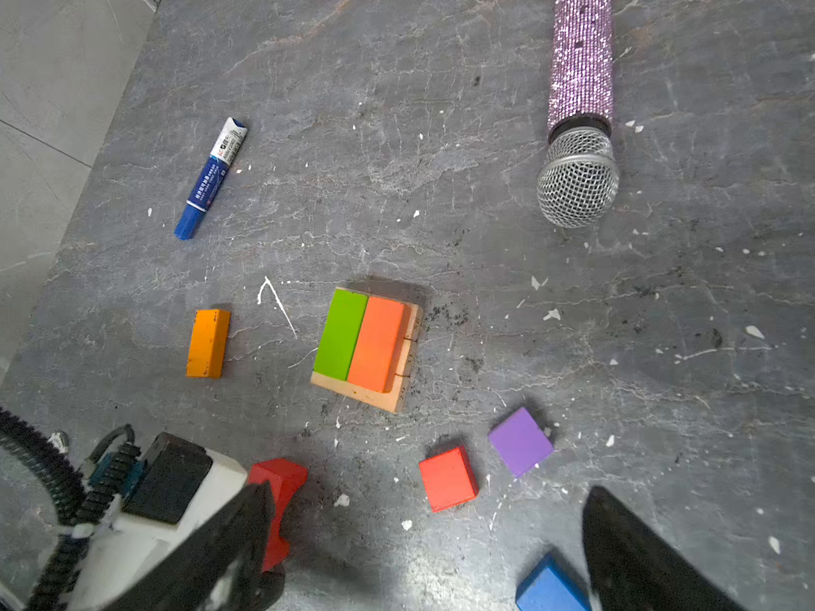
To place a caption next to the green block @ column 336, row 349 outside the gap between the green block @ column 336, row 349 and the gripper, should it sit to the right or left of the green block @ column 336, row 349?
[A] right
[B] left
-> B
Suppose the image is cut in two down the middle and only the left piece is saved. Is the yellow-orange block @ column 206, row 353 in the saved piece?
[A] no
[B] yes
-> B
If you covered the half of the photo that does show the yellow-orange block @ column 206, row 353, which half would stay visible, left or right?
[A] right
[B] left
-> A
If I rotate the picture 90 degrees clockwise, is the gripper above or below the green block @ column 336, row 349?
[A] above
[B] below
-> B
